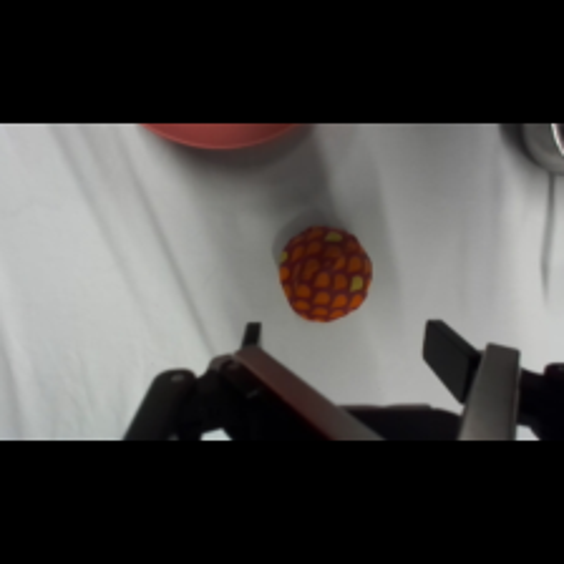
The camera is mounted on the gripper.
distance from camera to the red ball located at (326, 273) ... 8.5 in
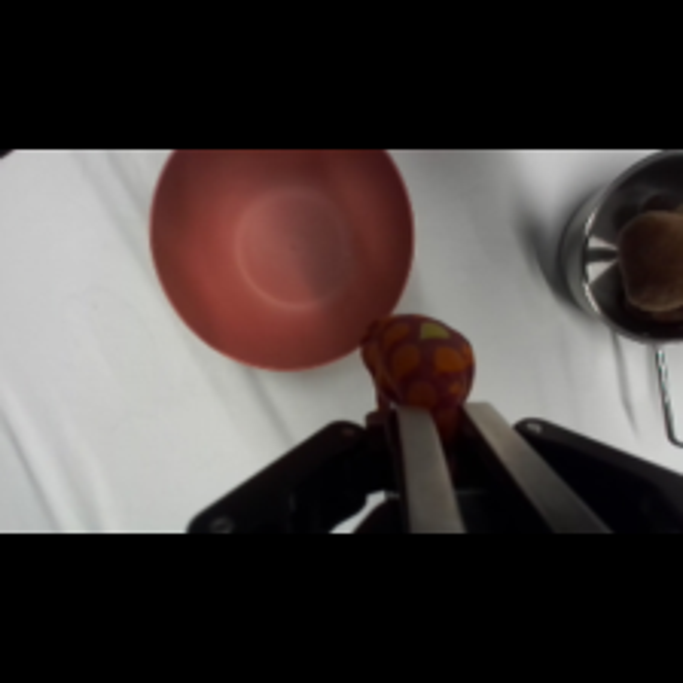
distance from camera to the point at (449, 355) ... 5.0 in
